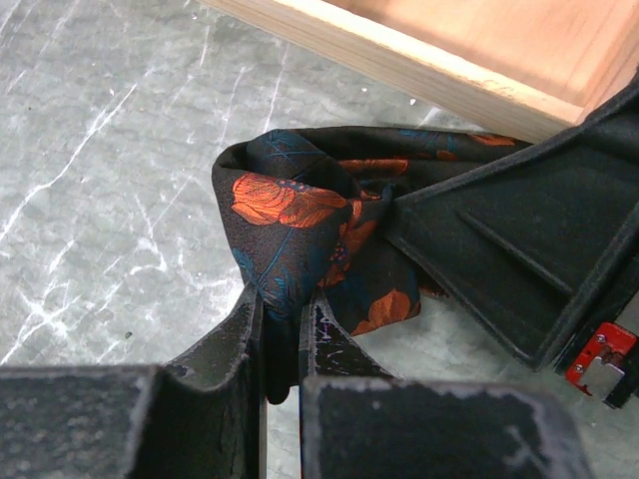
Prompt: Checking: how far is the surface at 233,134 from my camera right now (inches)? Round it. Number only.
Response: 9

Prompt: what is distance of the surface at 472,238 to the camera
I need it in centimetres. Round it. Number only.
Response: 14

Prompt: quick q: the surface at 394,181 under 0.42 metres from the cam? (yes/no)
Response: Yes

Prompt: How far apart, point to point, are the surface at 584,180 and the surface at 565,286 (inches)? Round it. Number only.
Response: 1

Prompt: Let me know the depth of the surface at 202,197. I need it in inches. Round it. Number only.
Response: 9

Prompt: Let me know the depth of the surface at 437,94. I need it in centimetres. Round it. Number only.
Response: 17

